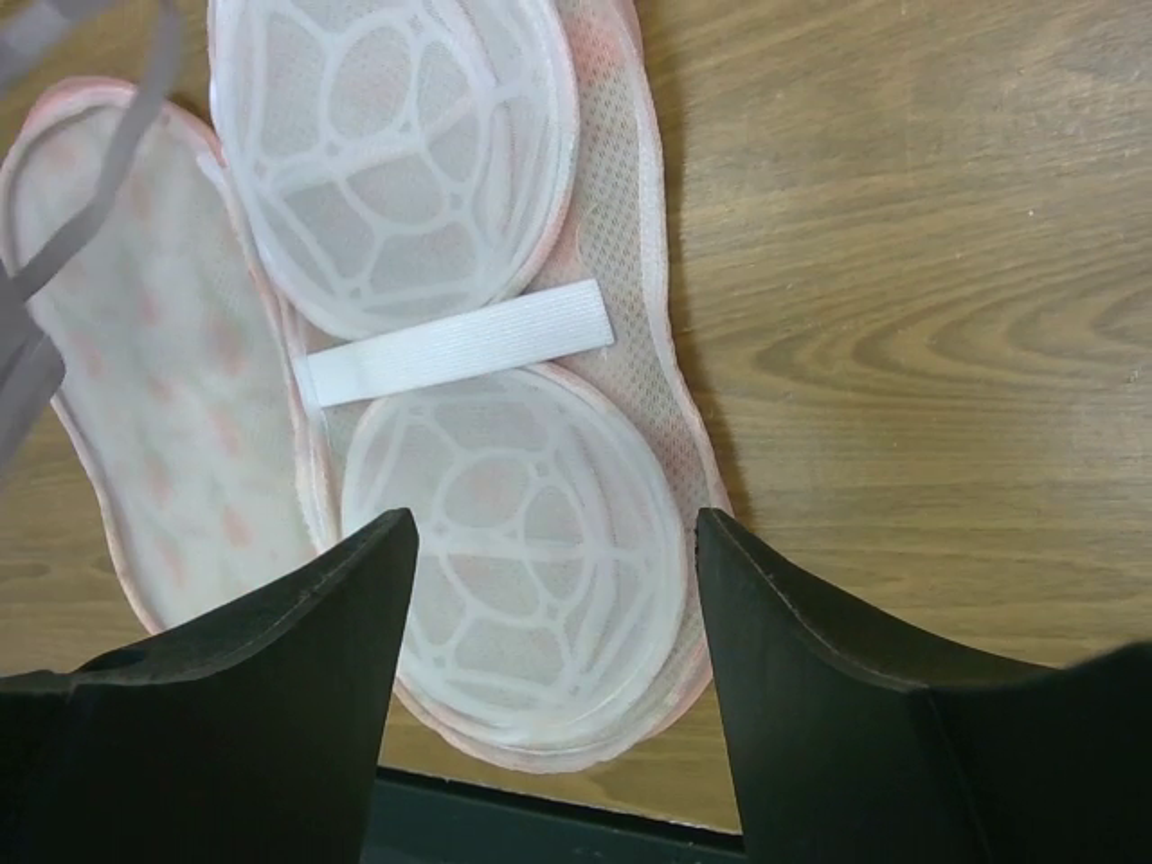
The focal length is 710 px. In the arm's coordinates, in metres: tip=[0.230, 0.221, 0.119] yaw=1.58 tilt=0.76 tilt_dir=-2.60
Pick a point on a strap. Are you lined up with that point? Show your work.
Strap: pixel (546, 324)
Going straight down, the gripper lands at: (687, 435)
Gap right in the image ≈ -0.047 m
Gap up in the image ≈ 0.035 m
Image right, in the arm's axes = (cos(yaw), sin(yaw)) = (cos(1.58), sin(1.58)) = (-0.009, 1.000)
Image up, in the arm's axes = (-sin(yaw), cos(yaw)) = (-1.000, -0.009)
Move = gap right × image right + gap up × image up = -0.047 × (-0.009, 1.000) + 0.035 × (-1.000, -0.009) = (-0.035, -0.047) m
New position = tip + move = (0.230, 0.221) + (-0.035, -0.047) = (0.195, 0.174) m
Distance to move = √((-0.035)² + (-0.047)²) = 0.059 m
Lined up (within 0.02 m)? 0.059 ≥ 0.02, so no
